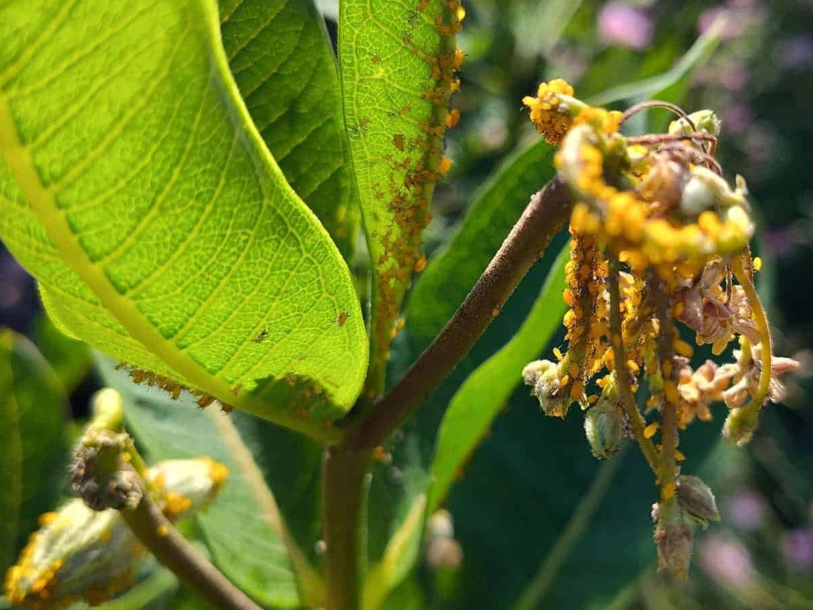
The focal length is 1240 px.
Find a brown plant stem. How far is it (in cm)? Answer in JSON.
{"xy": [624, 370], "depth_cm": 16.9}
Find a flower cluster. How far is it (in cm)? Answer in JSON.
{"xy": [649, 293], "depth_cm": 16.5}
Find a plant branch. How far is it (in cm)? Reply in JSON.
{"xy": [468, 315], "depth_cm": 17.7}
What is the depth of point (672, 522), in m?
0.178
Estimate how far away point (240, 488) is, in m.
0.255
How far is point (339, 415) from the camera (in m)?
0.192
